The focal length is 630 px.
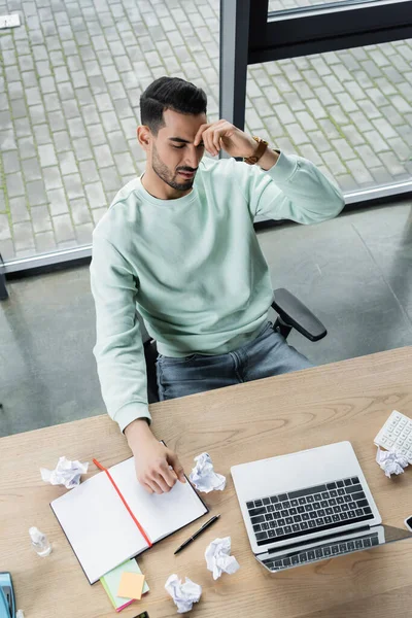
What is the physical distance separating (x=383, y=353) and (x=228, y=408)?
0.48 metres

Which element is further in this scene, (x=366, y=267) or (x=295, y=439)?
(x=366, y=267)

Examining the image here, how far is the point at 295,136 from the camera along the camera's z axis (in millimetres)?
3266

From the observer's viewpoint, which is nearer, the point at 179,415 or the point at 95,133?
the point at 179,415

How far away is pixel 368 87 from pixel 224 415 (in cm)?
223

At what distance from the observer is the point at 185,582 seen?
4.57 feet

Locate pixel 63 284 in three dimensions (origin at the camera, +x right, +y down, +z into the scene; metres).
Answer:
(-0.71, -0.12, 3.11)

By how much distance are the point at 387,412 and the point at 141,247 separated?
32.2 inches

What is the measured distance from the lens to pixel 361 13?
2479 mm

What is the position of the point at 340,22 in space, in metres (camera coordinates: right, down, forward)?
(0.53, -1.14, 2.48)

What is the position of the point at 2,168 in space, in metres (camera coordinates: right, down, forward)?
(-1.02, -0.70, 3.13)

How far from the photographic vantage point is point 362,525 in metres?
1.49

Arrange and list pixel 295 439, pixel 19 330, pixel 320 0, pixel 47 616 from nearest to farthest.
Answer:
pixel 47 616, pixel 295 439, pixel 320 0, pixel 19 330

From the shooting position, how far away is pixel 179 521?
1501 millimetres

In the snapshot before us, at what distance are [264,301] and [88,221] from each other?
4.77 ft

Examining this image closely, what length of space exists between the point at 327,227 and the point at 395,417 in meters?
1.84

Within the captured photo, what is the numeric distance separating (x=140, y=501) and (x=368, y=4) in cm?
210

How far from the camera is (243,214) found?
186cm

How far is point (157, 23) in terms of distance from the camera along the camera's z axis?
2945 mm

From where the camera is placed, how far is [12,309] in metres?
3.02

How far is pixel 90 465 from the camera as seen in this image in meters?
1.59

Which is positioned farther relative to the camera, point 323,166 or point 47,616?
point 323,166

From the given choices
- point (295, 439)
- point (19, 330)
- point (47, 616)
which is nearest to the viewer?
point (47, 616)
